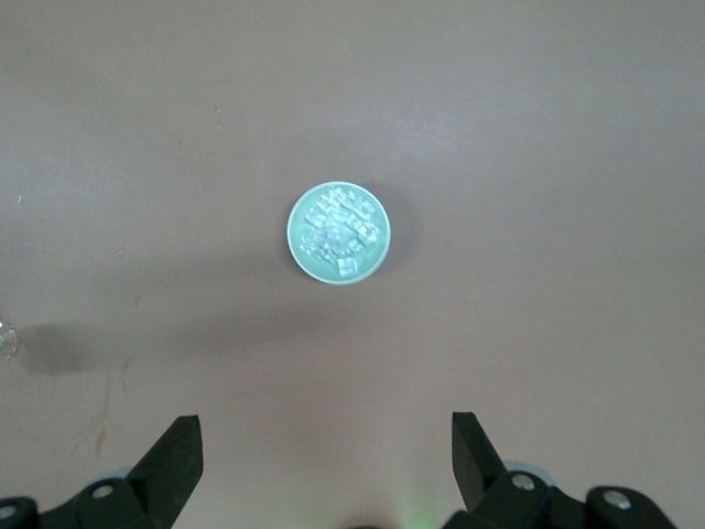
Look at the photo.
From the camera, how far is the surface at <278, 196>, in cm? No need to be exact. 60
From the camera, how far is the surface at <534, 123>, in cm? No need to be exact. 57
From the camera, how far is the surface at <383, 288>, in cm? No need to be exact. 62
From the camera, how far is the surface at <584, 254>, in cm? No need to be exact. 61
